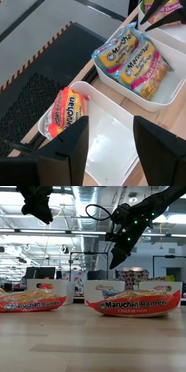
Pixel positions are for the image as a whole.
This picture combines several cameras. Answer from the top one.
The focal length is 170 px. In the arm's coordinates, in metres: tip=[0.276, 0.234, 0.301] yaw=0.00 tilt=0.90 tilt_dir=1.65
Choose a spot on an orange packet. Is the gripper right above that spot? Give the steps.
Orange packet: pixel (66, 111)
Where the gripper would land: (114, 173)
Gap right in the picture ≈ -0.087 m
Gap up in the picture ≈ 0.102 m
Picture right, in the arm's axes = (cos(yaw), sin(yaw)) = (cos(0.00), sin(0.00)) = (1.000, 0.000)
Picture up, in the arm's axes = (-sin(yaw), cos(yaw)) = (0.000, 1.000)
Move = gap right · picture right + gap up · picture up = -0.087 · (1.000, 0.000) + 0.102 · (0.000, 1.000) = (-0.087, 0.102) m
New position = tip + move = (0.276, 0.234) + (-0.087, 0.102) = (0.189, 0.336) m
Length of the move = √((-0.087)² + 0.102²) = 0.134 m
Lined up (within 0.02 m)? 0.134 ≥ 0.02, so no
